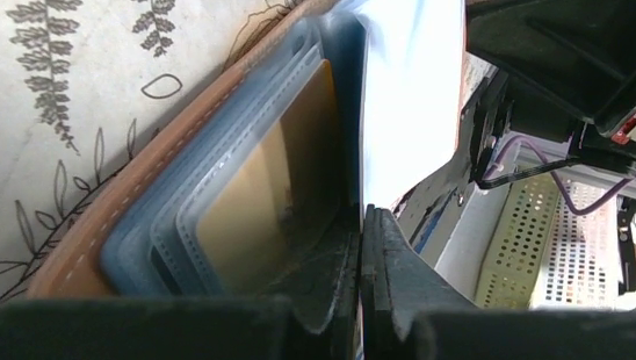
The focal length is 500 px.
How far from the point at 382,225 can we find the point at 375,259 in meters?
0.024

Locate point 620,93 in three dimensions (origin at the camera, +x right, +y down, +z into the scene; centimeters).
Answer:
(13.0, -3.7, 20.0)

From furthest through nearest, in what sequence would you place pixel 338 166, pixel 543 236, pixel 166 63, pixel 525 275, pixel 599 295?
pixel 543 236 > pixel 525 275 > pixel 599 295 > pixel 338 166 > pixel 166 63

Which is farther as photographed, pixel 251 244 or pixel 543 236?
pixel 543 236

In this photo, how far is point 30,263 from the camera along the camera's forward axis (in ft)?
0.272

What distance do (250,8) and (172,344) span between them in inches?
3.55

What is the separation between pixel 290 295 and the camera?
82 mm

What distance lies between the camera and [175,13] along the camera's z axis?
92 mm

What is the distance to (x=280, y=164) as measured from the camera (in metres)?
0.112

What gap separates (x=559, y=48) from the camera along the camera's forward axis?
20.3 cm

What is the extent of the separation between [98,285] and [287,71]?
0.055 m

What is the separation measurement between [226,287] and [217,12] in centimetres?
5.5

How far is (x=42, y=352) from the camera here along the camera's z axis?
0.110 feet

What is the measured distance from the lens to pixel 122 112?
8.9 cm

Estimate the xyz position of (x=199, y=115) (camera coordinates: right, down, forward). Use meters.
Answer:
(-0.023, -0.012, 0.098)

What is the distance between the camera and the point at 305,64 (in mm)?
114

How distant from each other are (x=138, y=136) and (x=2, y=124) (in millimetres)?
24

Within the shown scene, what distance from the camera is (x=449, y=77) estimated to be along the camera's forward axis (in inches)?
7.39

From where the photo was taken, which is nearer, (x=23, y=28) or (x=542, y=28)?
(x=23, y=28)

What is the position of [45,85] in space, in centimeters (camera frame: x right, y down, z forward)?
(-3.9, -1.4, 7.6)

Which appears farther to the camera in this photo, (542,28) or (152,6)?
(542,28)

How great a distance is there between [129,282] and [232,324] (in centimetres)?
5.8

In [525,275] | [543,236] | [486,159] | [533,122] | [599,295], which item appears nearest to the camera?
[486,159]
